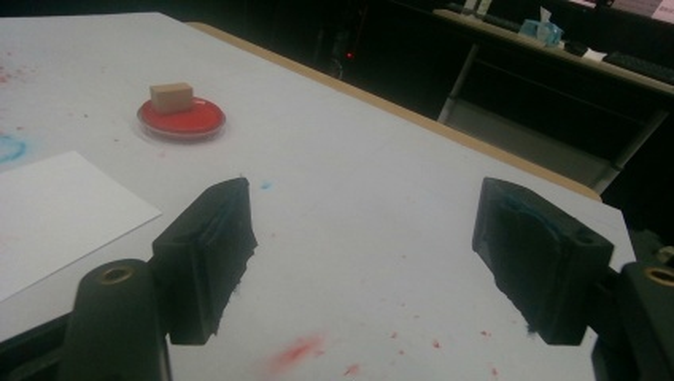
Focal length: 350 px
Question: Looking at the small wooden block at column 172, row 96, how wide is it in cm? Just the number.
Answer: 2.5

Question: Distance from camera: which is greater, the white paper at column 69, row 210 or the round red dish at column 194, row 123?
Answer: round red dish

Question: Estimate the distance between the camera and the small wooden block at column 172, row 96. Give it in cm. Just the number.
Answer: 32.1

